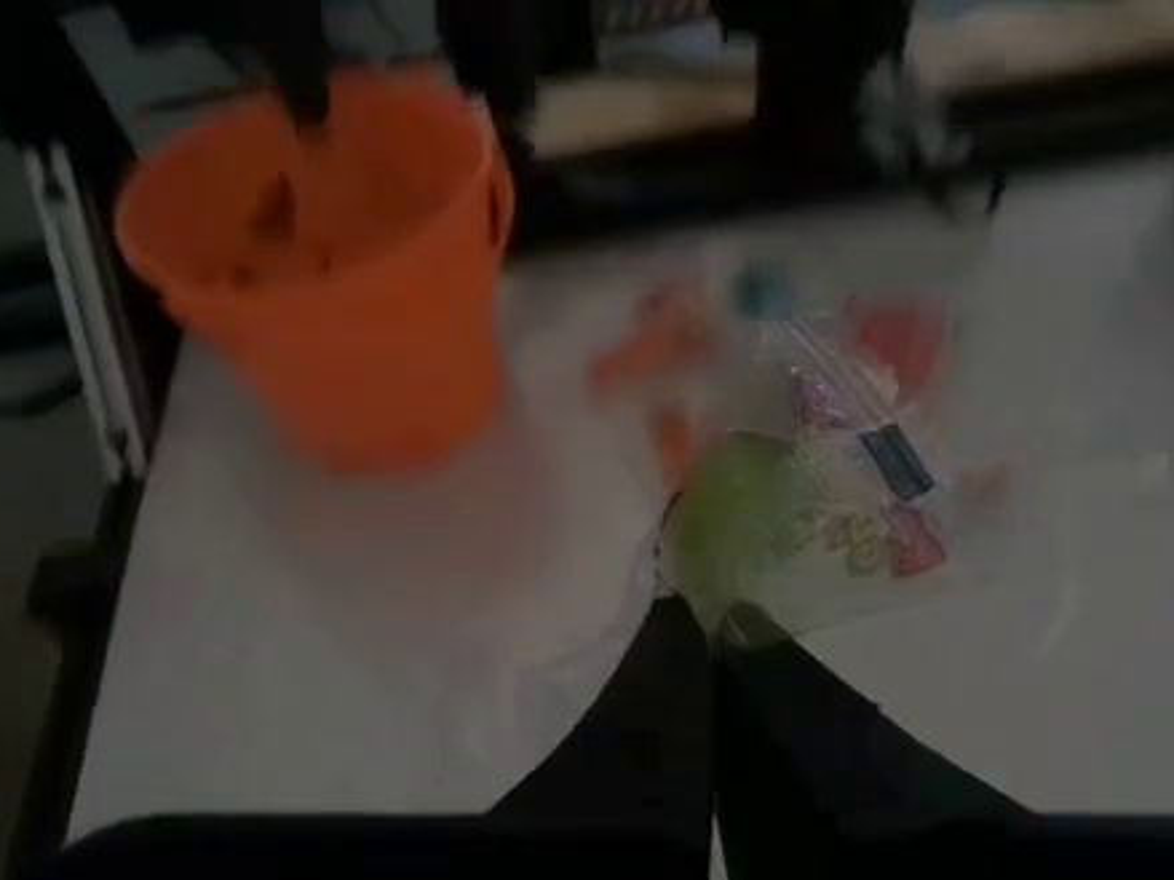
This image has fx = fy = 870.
need width of the orange bucket
No need to be exact. Write numbers in words.

thirteen centimetres

I'd like the distance from the camera to the orange bucket. No need to be exact. Write numbers in words.

thirty centimetres

